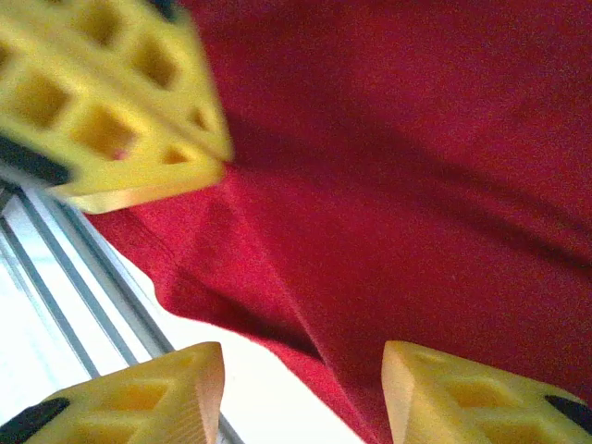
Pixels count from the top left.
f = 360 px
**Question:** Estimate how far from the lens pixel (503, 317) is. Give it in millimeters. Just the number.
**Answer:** 155

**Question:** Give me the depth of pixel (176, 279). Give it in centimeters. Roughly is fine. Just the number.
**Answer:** 22

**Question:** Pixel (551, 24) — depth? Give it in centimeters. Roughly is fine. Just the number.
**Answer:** 17

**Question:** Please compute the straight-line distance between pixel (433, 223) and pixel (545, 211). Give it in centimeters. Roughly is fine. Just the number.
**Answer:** 5

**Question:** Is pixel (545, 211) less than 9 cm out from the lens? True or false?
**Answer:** False.

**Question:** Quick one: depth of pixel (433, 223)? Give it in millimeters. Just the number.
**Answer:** 169

